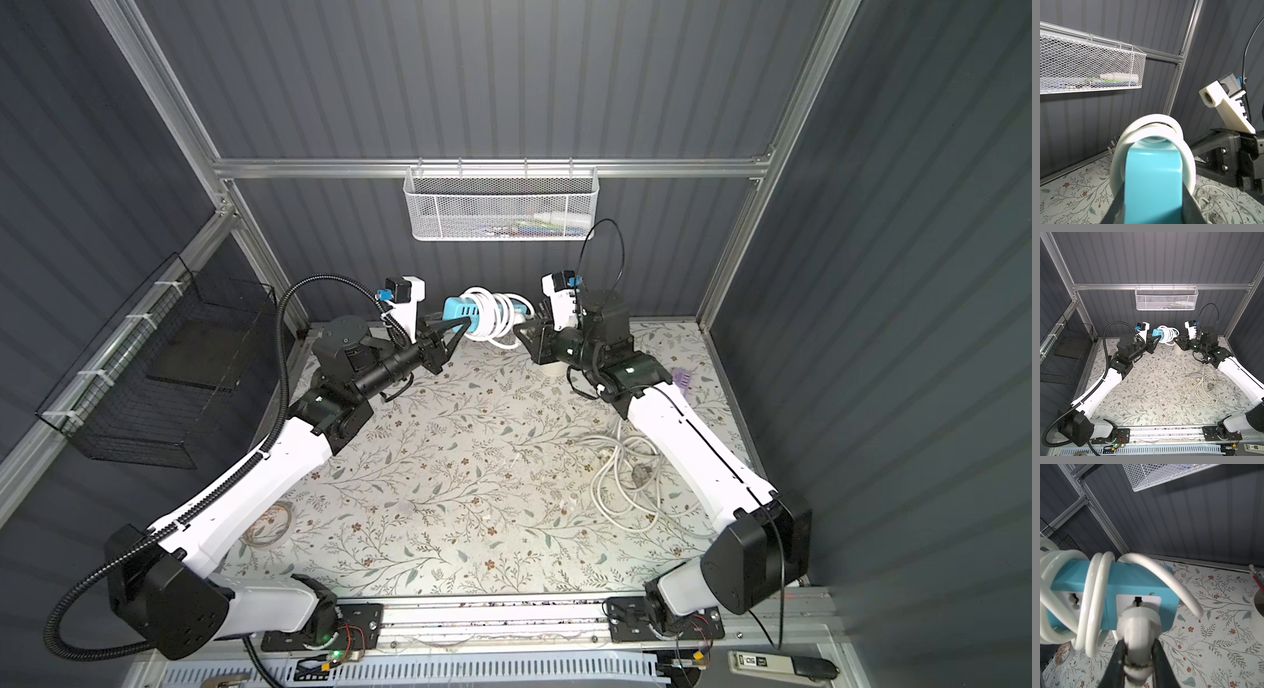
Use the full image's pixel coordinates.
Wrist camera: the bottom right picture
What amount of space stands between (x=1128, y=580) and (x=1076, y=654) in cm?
62.6

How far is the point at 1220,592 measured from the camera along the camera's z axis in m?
0.448

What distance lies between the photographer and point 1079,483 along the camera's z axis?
1.895 ft

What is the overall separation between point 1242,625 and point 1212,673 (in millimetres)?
142

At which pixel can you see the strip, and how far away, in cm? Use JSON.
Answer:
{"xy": [1131, 579], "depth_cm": 9.6}

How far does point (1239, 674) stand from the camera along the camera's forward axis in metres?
0.320

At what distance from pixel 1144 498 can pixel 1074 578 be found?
48.6 cm

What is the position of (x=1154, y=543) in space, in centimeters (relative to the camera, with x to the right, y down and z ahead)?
(1.1, -15.5, 66.3)

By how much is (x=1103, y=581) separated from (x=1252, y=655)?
1.326 feet

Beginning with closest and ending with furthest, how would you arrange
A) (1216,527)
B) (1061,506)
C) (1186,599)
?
(1186,599) < (1216,527) < (1061,506)

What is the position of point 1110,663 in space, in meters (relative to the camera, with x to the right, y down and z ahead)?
(-0.023, 0.044, 0.068)

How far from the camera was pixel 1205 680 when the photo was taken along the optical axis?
33.6 cm

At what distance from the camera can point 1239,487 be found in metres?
0.323

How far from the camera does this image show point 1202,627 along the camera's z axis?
409 mm

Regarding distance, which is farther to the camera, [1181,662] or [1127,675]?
[1181,662]

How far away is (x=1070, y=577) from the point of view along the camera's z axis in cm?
8.9

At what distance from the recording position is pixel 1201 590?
48.1 cm

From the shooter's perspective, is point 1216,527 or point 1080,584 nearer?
point 1080,584
